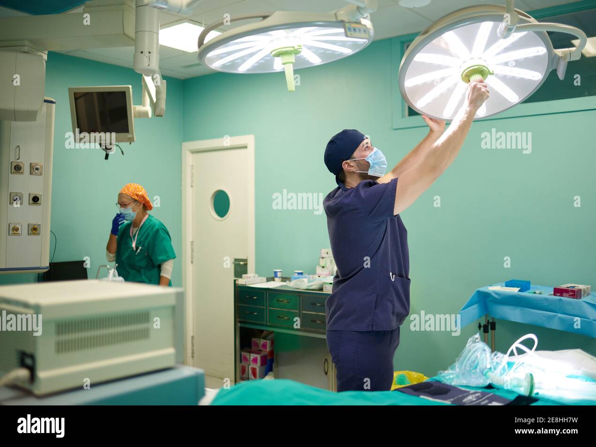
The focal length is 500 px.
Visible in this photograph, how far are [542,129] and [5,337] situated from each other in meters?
3.17

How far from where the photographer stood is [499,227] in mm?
3294

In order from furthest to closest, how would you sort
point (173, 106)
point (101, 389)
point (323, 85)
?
point (173, 106) > point (323, 85) > point (101, 389)

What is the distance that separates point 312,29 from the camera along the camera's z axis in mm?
1295

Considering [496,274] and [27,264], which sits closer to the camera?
[27,264]

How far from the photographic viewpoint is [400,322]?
1.92 metres

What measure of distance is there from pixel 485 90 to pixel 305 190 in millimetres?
2822

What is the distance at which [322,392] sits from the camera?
3.97ft

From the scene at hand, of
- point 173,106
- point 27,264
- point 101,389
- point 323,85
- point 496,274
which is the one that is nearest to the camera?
point 101,389

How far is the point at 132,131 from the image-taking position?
107 inches

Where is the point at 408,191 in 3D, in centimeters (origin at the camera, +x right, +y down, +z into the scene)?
(37, -11, 167)

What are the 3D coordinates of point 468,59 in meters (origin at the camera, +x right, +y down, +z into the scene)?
(0.48, -0.46, 1.40)

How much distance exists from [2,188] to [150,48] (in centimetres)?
164

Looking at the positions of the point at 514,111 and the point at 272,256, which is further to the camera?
the point at 272,256

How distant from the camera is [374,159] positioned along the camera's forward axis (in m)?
2.04

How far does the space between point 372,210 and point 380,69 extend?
231 cm

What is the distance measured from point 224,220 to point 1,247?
7.19 feet

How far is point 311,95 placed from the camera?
413 cm

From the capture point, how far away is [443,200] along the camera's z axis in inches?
138

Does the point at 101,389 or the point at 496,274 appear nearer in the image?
the point at 101,389

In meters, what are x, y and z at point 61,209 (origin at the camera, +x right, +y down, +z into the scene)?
(-1.87, -0.11, 3.94)

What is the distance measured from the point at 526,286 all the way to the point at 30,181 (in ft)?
9.46

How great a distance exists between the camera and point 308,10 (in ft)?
10.8
